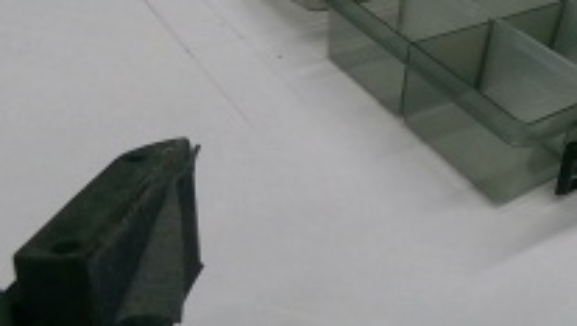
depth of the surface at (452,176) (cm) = 24
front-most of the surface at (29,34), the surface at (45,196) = surface at (45,196)
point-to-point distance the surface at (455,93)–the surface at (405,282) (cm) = 7
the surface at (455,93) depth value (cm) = 22
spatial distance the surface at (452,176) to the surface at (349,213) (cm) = 5
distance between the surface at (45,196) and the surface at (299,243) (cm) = 10
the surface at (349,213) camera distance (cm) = 23
